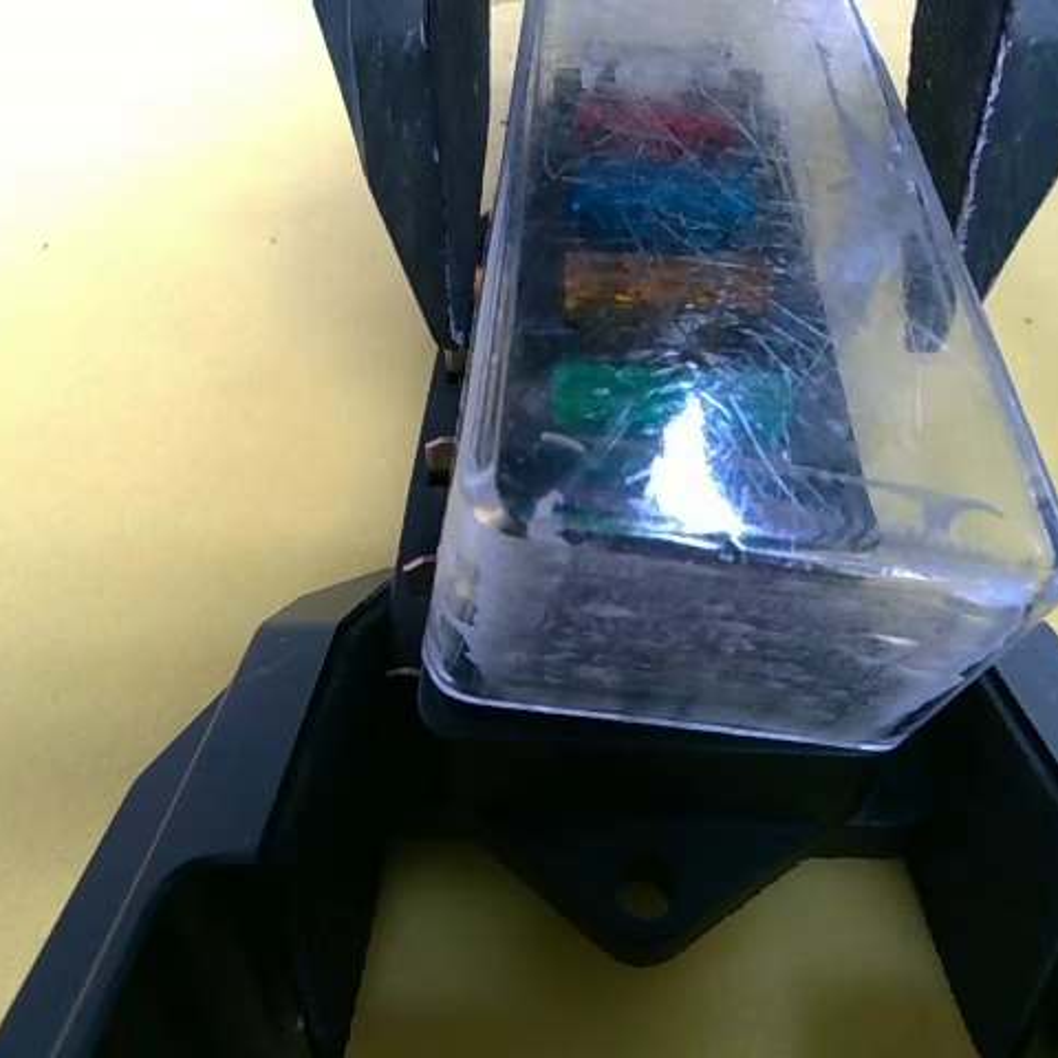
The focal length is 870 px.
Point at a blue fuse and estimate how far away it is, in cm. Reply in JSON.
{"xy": [655, 208], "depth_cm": 7.6}
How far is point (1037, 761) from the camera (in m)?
0.06
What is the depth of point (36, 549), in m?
0.11
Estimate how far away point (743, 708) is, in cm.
6.3
